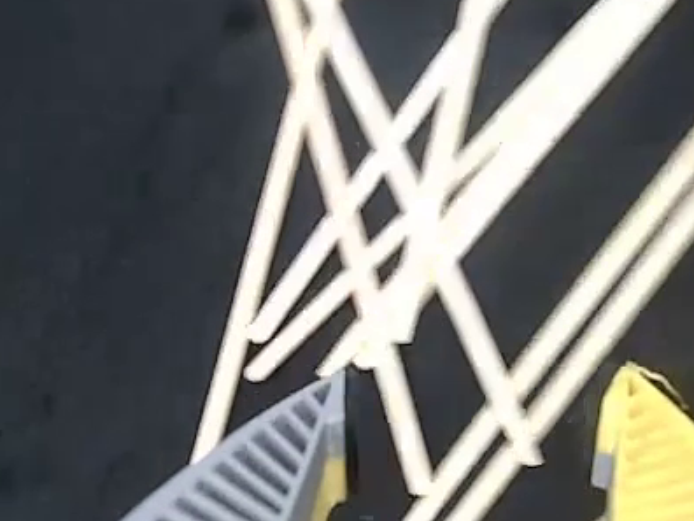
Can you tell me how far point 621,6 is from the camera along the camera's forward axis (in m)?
0.265

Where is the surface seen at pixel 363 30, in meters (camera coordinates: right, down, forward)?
(0.006, -0.075, 0.260)

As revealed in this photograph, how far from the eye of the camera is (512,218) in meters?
0.249

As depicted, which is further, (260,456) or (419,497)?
(419,497)

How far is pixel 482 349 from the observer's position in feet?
0.782

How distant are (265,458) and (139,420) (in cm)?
13.5

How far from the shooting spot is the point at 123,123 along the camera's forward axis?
0.825 feet

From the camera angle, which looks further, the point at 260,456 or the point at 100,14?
the point at 100,14

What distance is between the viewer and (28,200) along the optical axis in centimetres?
24.6

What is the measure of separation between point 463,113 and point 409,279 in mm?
58

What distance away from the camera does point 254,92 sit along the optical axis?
25.5 cm

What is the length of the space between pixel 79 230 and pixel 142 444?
0.066m

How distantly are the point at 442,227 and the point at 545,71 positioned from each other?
6.4 centimetres

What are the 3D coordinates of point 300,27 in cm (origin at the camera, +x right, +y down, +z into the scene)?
(-1.5, -7.5, 26.0)

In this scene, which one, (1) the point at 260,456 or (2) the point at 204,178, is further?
(2) the point at 204,178

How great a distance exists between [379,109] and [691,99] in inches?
4.09

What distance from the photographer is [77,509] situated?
0.752 feet

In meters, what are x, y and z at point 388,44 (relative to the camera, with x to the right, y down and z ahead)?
(0.013, -0.070, 0.260)

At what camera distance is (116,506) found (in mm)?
230

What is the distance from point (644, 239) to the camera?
246 millimetres

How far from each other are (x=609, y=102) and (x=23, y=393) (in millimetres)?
201
